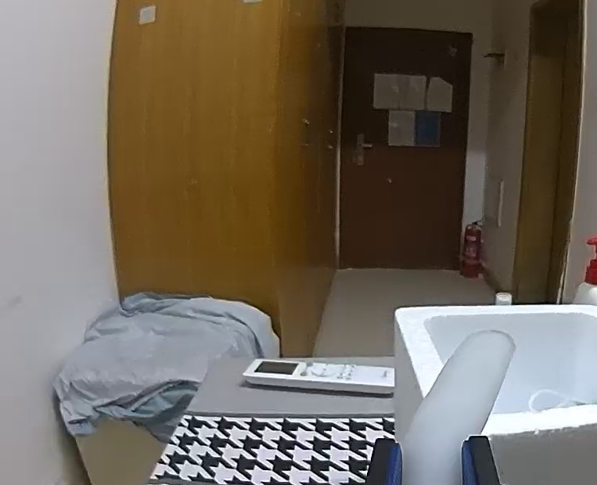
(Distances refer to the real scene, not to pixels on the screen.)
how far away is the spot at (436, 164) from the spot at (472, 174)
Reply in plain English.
Approximately 0.32 m.
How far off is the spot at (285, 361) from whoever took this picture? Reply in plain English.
Looks like 0.61 m.
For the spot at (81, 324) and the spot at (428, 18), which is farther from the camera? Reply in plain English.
The spot at (428, 18) is more distant.
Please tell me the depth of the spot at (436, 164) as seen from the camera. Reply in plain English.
3.86 m.
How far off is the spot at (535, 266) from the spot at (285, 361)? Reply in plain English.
Around 2.61 m.
